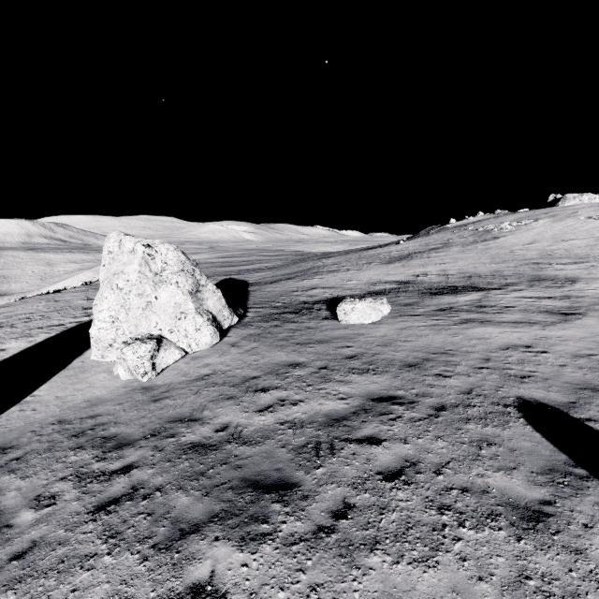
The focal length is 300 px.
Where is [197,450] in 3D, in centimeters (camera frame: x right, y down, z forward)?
(-251, 373, 740)

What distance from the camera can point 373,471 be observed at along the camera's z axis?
236 inches

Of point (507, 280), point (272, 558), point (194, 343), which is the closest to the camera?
point (272, 558)

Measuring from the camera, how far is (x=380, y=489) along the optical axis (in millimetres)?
5551

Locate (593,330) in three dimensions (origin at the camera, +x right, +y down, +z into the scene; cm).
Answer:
(1217, 130, 1238)

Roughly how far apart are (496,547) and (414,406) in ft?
12.1

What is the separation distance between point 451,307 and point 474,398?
392 inches

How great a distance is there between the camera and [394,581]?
410 cm

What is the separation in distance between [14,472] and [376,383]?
33.6ft

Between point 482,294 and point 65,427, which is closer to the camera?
point 65,427

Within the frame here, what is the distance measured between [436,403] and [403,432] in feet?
5.49

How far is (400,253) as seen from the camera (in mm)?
42375

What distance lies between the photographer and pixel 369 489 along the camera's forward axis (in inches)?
220

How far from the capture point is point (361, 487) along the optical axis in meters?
5.64

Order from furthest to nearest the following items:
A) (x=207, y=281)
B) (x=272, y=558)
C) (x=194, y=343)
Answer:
(x=207, y=281) > (x=194, y=343) > (x=272, y=558)

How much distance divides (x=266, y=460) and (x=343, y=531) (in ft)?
7.61

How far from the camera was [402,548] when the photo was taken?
451 centimetres

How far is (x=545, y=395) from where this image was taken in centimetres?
822

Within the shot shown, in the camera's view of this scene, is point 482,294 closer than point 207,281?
No

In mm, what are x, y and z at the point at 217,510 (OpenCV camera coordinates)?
(-1490, 3840, 5449)

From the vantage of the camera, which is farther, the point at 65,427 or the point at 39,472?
the point at 65,427

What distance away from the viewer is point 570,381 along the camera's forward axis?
8852 mm

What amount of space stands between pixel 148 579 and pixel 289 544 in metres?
2.16
